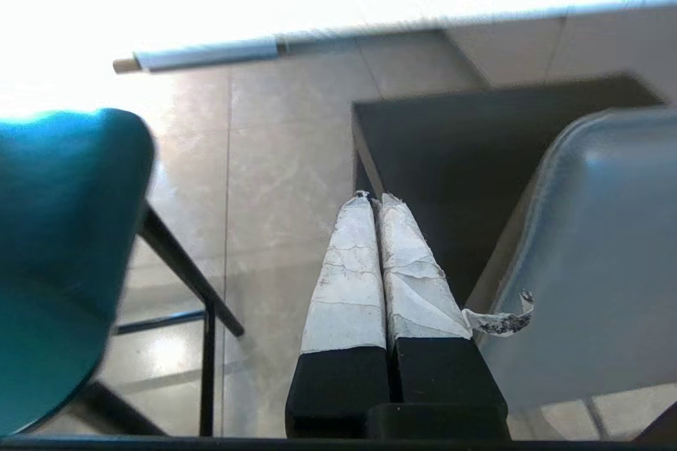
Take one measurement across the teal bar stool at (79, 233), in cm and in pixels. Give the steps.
Physical size ≈ 33.7 cm
Endpoints: (72, 112), (90, 411)
Size in the image = √((90 - 72)² + (411 - 112)²) = 300 px
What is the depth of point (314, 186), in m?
1.324
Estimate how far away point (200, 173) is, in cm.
137.9
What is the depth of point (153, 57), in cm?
181.8
